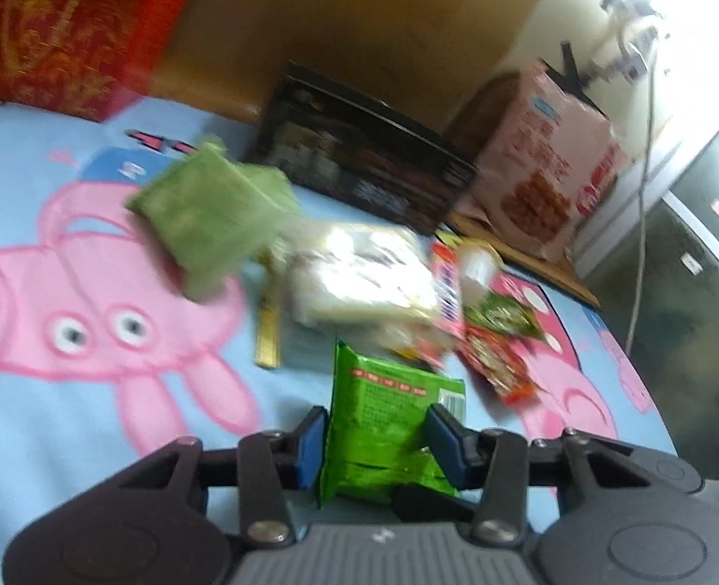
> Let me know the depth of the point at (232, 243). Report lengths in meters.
The estimated depth of the point at (232, 243) from the camera is 0.176m.
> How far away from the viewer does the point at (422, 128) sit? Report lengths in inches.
The point at (422, 128) is at a depth of 15.1in.
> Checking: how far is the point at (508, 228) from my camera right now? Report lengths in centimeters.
The range from the camera to the point at (508, 228) is 47.5cm.
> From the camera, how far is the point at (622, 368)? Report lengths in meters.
The distance between the lens and the point at (622, 368) is 0.424m.
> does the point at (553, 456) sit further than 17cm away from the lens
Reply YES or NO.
NO
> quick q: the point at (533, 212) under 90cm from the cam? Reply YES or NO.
YES
